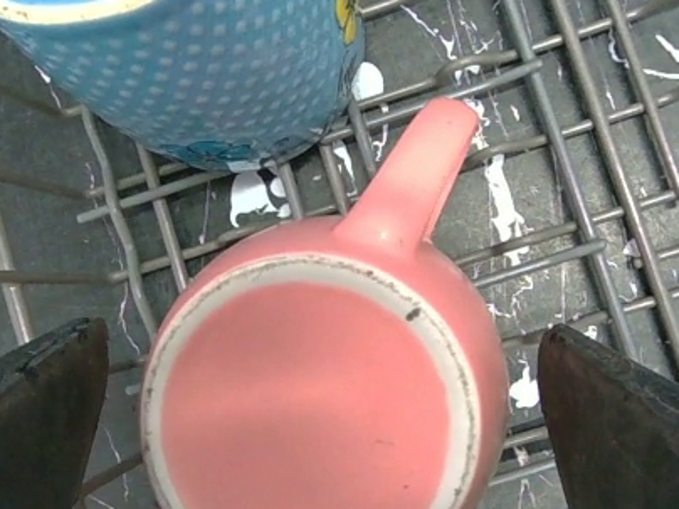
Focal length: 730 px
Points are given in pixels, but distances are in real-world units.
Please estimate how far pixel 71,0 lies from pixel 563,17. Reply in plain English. Between pixel 71,0 and pixel 563,17, the distance is 157 millimeters.
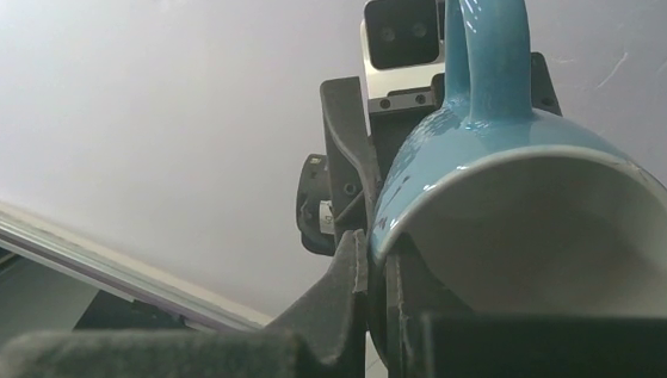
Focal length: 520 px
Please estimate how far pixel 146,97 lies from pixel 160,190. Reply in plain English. Between pixel 146,97 and pixel 160,190, the distance is 133 millimeters.
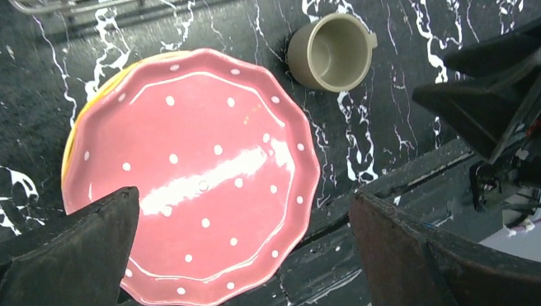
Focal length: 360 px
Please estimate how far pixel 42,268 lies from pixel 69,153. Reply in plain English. Between pixel 42,268 and pixel 69,153, the distance is 171 millimeters.
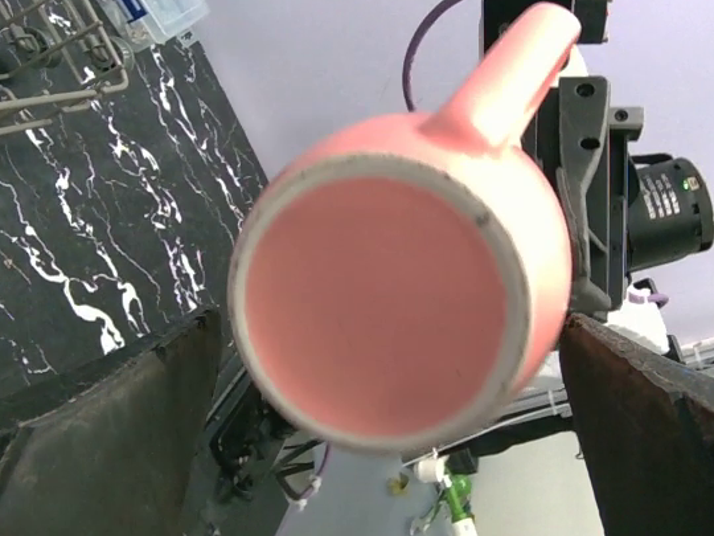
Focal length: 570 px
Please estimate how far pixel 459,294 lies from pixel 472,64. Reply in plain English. Between pixel 459,294 and pixel 472,64, the distance is 653 millimeters.
